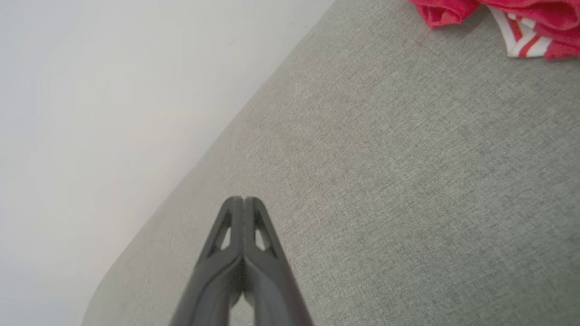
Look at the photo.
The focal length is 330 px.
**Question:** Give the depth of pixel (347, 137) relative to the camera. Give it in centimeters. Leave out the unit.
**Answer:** 25.0

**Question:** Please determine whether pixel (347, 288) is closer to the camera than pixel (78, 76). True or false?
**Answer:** True.

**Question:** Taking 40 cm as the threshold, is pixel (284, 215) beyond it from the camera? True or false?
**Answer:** False.

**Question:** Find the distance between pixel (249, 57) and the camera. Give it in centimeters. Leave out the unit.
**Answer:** 52.8

